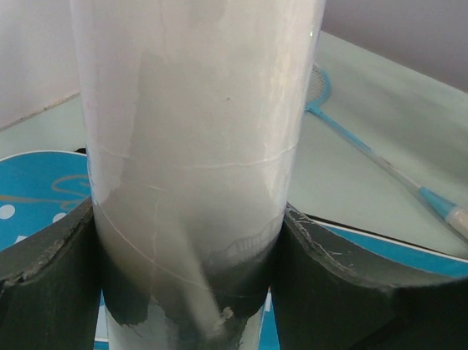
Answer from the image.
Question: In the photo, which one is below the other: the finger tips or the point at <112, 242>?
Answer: The point at <112, 242>.

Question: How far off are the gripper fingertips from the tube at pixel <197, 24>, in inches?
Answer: 3.6 inches.

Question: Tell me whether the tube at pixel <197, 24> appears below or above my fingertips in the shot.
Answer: Above.

